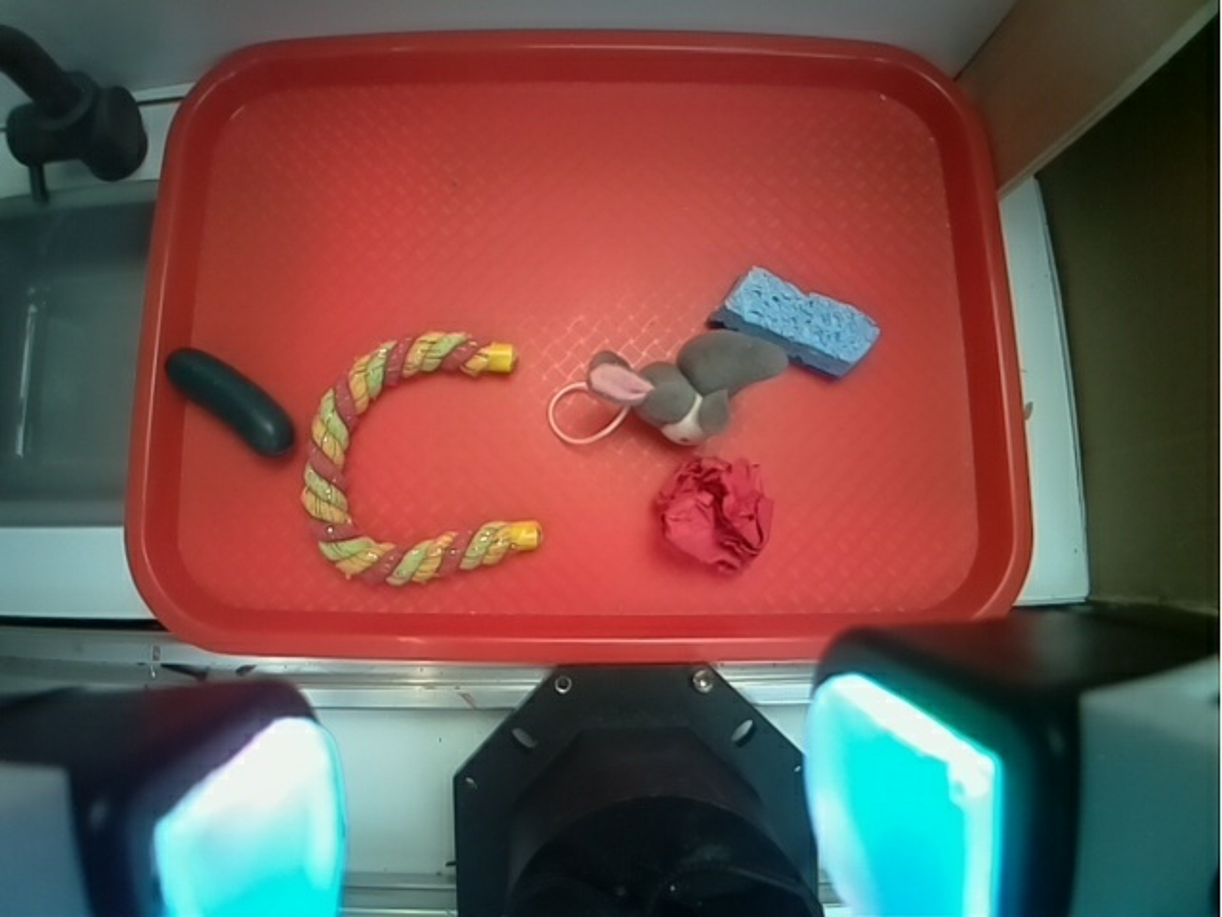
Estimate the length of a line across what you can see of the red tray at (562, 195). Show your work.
True span ≈ 40.4 cm
Opposite edges: (142, 346), (1012, 346)
Span in the image = 1012 - 142 = 870 px
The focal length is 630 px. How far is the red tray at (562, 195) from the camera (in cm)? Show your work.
Depth = focal length · true span / span in the image = 630 · 40.4 / 870 = 29.3 cm
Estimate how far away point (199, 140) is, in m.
0.29
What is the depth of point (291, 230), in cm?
29.6
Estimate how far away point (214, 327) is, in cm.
29.1
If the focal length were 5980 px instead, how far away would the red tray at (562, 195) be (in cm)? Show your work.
Depth = focal length · true span / span in the image = 5980 · 40.4 / 870 = 277.7 cm
